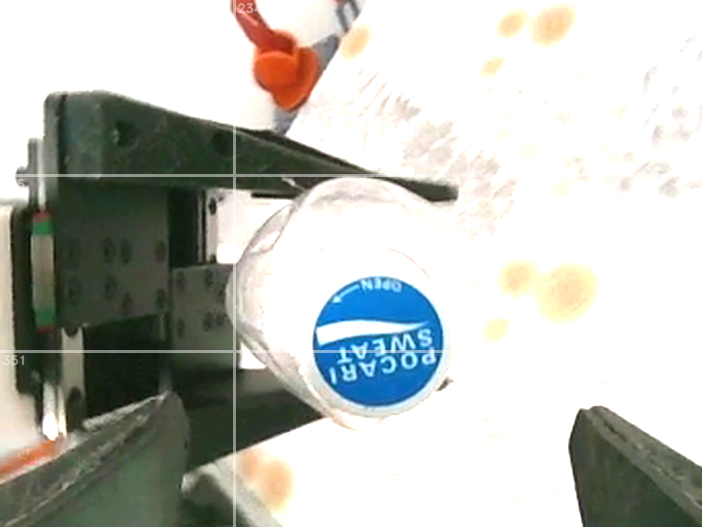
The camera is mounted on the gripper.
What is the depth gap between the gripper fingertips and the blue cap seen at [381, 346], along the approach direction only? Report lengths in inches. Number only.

0.3

